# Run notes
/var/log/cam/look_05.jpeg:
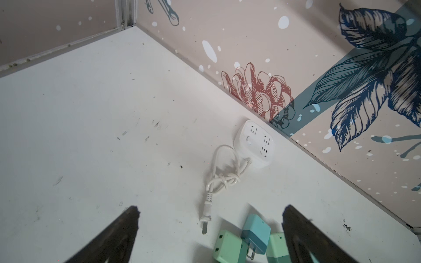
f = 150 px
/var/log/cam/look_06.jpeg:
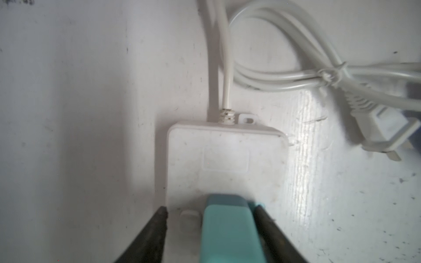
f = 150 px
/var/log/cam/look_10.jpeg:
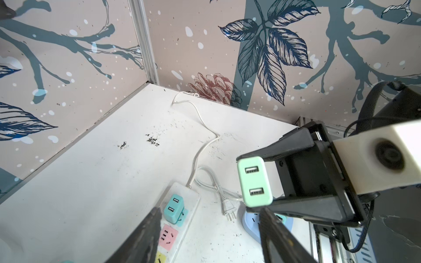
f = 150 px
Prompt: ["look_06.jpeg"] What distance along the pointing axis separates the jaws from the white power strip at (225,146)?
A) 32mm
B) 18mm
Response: B

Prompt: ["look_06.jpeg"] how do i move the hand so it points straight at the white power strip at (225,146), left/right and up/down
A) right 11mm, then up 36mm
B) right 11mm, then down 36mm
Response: A

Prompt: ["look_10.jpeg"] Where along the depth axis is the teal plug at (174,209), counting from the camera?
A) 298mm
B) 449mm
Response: A

